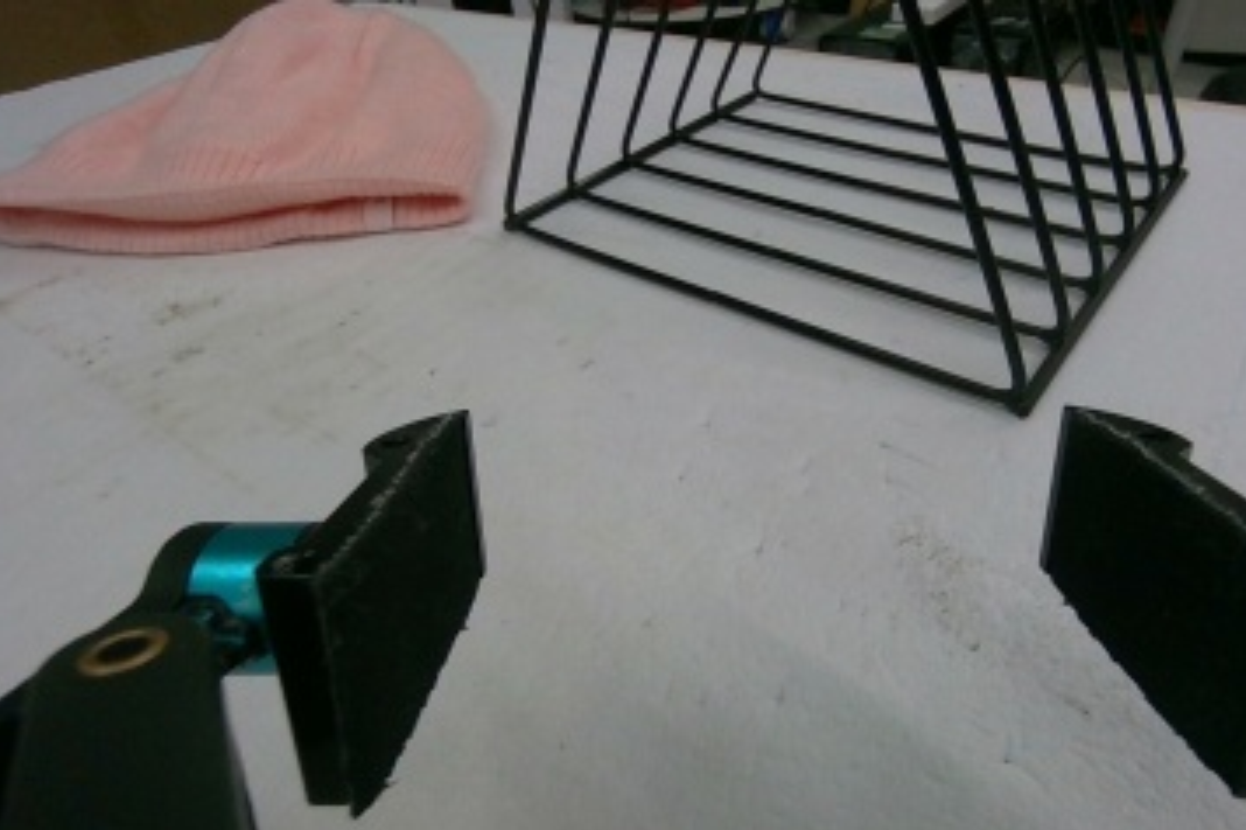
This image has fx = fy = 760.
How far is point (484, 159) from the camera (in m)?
0.336
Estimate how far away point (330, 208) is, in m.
0.286
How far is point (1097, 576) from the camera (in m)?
0.091
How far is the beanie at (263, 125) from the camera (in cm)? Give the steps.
True span: about 18.5 cm
Opposite edges: (39, 151), (484, 100)
Apparent span = sqrt((484 - 39)^2 + (151 - 100)^2) = 448 px
Distance from the camera = focal length * true span / apparent span = 760 * 18.5 / 448 = 31.4 cm
